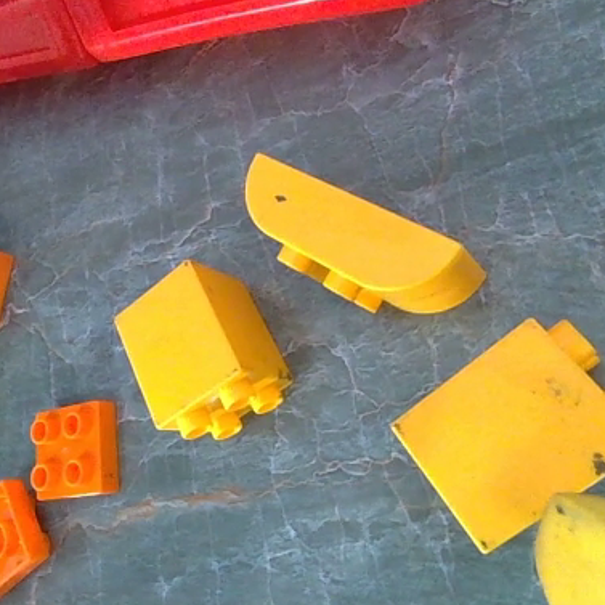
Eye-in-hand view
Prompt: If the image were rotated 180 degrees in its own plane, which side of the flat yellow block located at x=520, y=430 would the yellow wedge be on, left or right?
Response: right

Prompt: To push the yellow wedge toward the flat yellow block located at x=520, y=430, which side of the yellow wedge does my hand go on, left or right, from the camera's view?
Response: left

